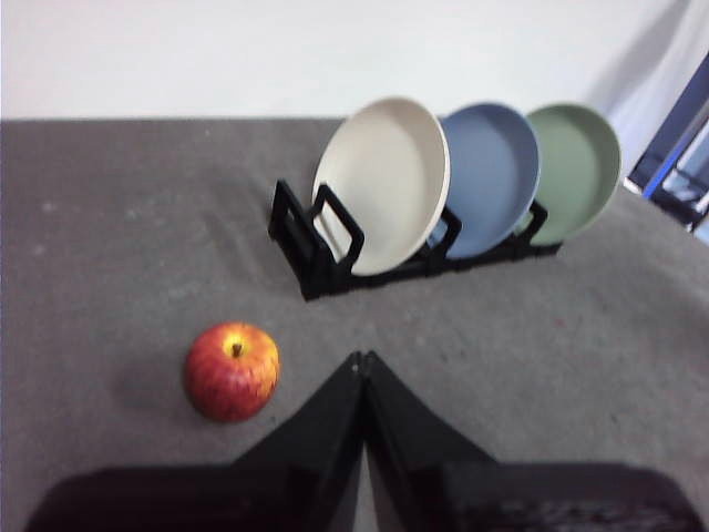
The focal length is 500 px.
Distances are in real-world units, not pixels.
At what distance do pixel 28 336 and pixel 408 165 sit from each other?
39.4 cm

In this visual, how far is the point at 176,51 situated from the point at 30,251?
35.2 centimetres

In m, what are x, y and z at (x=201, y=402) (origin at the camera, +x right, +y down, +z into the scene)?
(-0.125, 0.105, 0.390)

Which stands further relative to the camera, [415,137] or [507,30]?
[507,30]

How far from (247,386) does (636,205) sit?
2.729 feet

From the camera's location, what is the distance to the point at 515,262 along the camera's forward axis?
0.694 m

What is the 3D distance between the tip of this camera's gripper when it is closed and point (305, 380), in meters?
0.352

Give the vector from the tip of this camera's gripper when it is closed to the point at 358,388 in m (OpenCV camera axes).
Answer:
(-0.002, -0.003, -0.014)

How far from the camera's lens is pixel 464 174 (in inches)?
25.27

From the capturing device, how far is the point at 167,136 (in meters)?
0.713

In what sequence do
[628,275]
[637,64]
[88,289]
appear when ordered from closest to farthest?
1. [88,289]
2. [628,275]
3. [637,64]

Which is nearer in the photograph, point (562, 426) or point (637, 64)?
point (562, 426)

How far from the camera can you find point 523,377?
1.747 ft

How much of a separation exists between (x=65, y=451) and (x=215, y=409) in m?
0.107

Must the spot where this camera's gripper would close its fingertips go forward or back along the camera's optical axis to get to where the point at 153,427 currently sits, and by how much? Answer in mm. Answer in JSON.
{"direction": "forward", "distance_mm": 273}

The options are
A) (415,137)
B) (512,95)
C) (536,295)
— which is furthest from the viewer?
(512,95)

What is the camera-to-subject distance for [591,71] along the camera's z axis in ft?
3.865

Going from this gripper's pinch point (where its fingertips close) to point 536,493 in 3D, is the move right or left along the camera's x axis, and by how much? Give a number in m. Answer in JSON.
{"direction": "right", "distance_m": 0.017}

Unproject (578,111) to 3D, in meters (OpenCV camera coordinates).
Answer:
(0.288, -0.207, 0.673)

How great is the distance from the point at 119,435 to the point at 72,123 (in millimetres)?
480

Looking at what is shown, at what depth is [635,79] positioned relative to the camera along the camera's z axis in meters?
1.283

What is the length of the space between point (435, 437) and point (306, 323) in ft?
1.433

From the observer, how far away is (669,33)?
4.013 ft

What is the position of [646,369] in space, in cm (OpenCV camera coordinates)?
(33.1, 12.0, 59.1)

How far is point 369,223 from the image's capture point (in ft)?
1.898

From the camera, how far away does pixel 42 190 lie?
566mm
